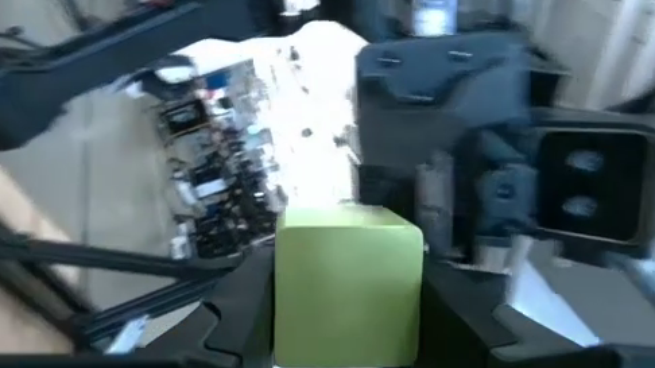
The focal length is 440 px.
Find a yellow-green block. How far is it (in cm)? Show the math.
Location: (348, 246)
Edges: (274, 285), (419, 287)
Size in pixels = sqrt((419 - 274)**2 + (287 - 285)**2) = 145 px
Actual size ~ 2.9 cm
Depth = focal length * actual size / size in pixels = 440 * 2.9 / 145 = 8.8 cm
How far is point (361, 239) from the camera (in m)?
0.089
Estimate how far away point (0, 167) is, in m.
0.593
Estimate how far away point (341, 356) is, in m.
0.090
